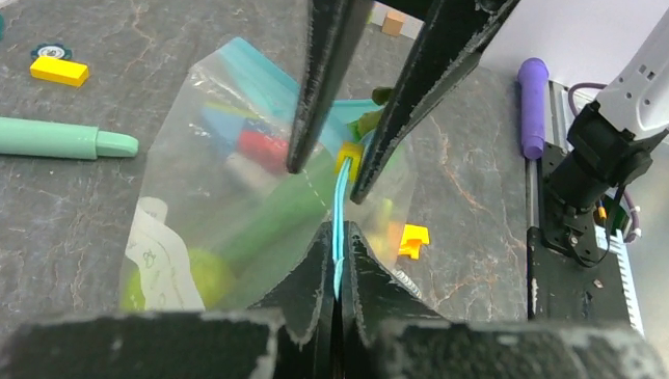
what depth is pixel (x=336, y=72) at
0.142 meters
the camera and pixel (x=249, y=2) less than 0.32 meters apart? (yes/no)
no
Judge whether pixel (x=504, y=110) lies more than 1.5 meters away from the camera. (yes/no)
no
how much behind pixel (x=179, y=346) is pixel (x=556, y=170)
0.533 meters
